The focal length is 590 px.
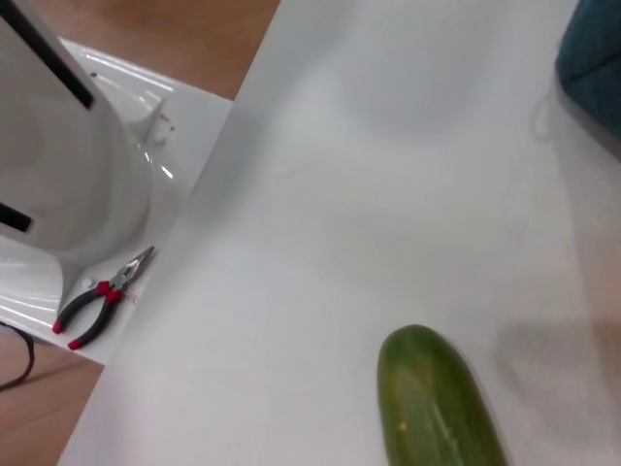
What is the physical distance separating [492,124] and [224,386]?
180 millimetres

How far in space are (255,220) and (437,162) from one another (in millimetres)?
93

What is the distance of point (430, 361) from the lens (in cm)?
23.6

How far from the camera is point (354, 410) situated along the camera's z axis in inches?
10.49

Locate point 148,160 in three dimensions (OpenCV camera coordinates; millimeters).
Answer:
(-230, -101, 809)

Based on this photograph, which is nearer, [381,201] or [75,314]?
[381,201]

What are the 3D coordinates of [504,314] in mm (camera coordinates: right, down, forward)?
(88, 37, 277)

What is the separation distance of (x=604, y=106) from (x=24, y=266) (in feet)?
2.41

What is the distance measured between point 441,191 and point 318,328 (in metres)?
0.09

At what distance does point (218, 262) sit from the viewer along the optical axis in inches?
10.85

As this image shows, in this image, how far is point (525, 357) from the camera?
27.4 centimetres

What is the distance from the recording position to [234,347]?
26.9 cm

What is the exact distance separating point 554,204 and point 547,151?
0.03m

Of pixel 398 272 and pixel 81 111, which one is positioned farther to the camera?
pixel 81 111

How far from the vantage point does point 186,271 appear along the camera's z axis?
274mm

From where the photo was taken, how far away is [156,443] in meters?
0.26

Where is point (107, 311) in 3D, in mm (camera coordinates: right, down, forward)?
(-268, 98, 755)

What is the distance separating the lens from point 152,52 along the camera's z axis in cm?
115.3

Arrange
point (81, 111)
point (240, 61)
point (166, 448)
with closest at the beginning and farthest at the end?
point (166, 448)
point (81, 111)
point (240, 61)

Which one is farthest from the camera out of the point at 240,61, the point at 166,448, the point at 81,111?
the point at 240,61

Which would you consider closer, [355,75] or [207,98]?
[355,75]

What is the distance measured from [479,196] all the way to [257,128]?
0.372 ft

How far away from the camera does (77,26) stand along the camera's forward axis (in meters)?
1.16
